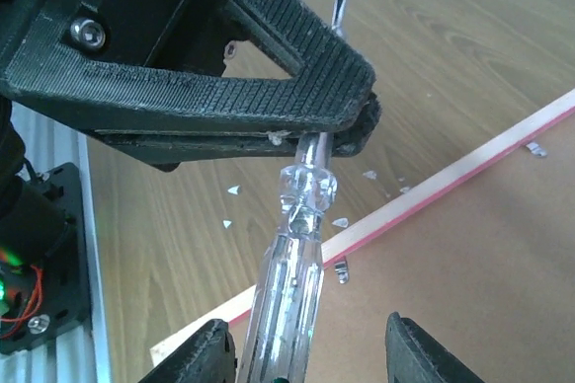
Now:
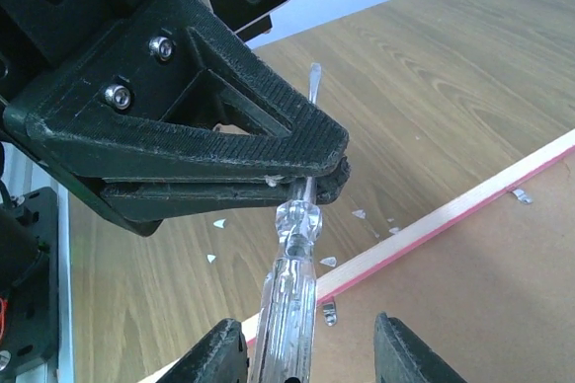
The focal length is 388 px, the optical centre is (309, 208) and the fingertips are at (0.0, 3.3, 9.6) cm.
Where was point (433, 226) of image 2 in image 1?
[443, 184]
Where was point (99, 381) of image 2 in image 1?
[129, 340]
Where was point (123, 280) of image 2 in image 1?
[145, 248]
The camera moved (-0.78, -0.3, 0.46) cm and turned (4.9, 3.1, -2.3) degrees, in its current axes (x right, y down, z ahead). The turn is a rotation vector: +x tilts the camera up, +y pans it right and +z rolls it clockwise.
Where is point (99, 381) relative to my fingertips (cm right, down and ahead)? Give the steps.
Same point in image 1: (129, 340)
Lens distortion: small
With the camera's turn undone = (129, 340) rotated by (-4.9, -3.1, 2.3) degrees = (90, 374)
Disparity in x = 90 - 99 = -9 px, too small to triangulate
Estimated depth ≈ 26.0 cm
Right of the camera ≈ -14.3 cm
Down from the camera ≈ 11.7 cm
Offset = (right, down, depth) - fingertips = (-14.3, 11.7, 26.0) - (0.0, 3.3, 9.6) = (-14.3, 8.4, 16.4) cm
Is that point where the fingertips would close? no
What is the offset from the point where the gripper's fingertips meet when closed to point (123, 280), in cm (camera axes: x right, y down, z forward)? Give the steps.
Same point in image 1: (145, 248)
Lens distortion: small
With the camera's turn undone = (145, 248) rotated by (-4.9, -3.1, 2.3) degrees = (115, 276)
Disparity in x = 115 - 123 = -8 px, too small to triangulate
Estimated depth ≈ 31.4 cm
Right of the camera ≈ -15.3 cm
Down from the camera ≈ 5.9 cm
Offset = (right, down, depth) - fingertips = (-15.3, 5.9, 31.4) - (0.0, 3.3, 9.6) = (-15.3, 2.6, 21.8) cm
Is that point where the fingertips would close? no
